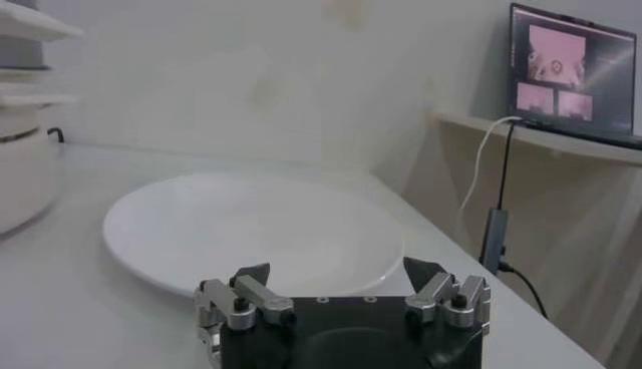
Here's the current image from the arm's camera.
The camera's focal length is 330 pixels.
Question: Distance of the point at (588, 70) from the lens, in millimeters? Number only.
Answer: 741

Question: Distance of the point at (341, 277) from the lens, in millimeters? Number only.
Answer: 310

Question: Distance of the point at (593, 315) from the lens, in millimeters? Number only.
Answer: 1014

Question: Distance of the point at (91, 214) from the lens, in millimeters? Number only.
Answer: 372

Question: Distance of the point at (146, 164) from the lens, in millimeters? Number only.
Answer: 570

